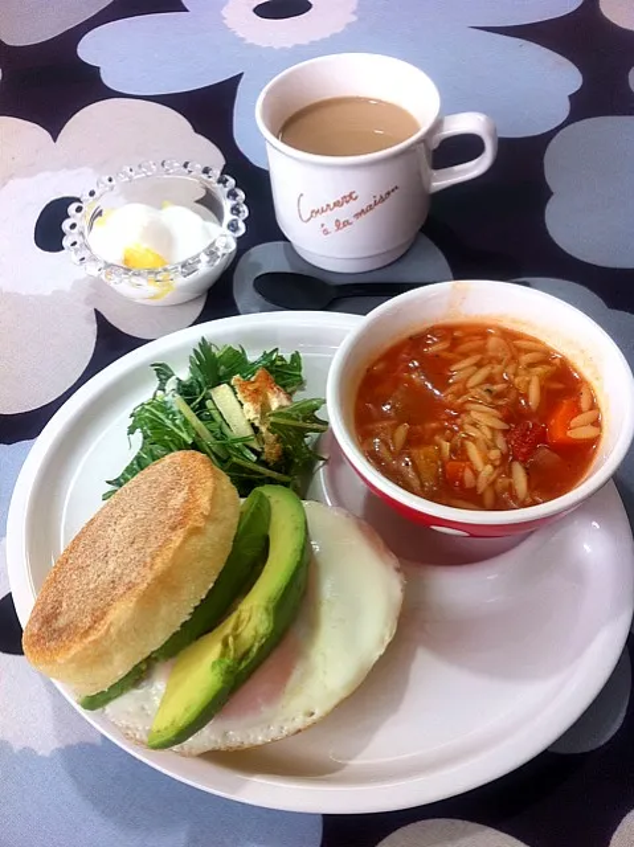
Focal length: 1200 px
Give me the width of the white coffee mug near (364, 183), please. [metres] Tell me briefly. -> Something like 0.09 m.
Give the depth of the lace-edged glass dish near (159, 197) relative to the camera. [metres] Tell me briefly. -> Roughly 0.64 m from the viewpoint.
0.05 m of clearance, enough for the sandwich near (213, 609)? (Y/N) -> N
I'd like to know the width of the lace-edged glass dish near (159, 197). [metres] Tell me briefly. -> 0.10 m
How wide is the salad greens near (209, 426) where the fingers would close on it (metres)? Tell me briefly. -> I'd estimate 0.08 m.
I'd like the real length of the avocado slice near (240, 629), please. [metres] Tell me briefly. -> Somewhere around 0.10 m.
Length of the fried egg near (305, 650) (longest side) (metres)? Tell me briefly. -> About 0.11 m.
